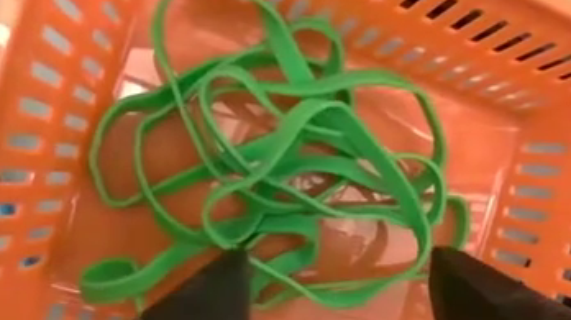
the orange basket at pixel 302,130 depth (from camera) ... 5.7in
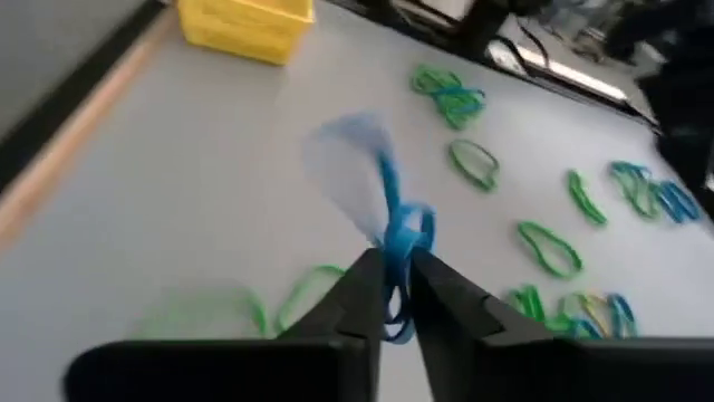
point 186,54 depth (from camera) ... 12.2in
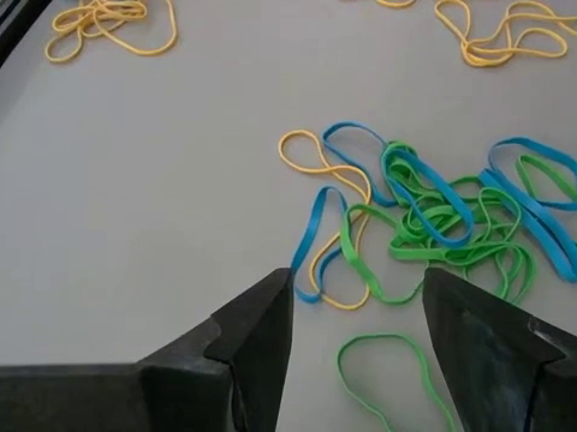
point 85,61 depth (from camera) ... 13.4in
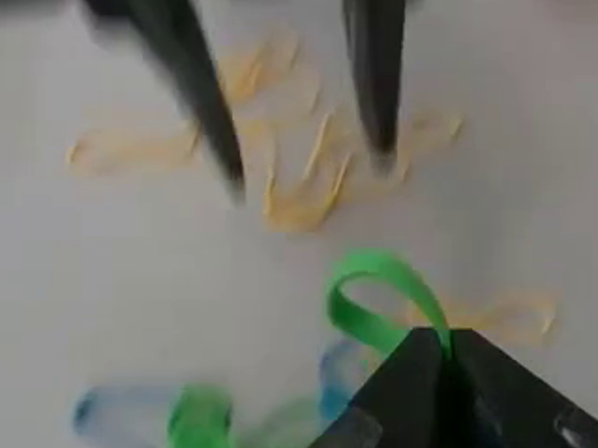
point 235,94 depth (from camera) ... 16.0in
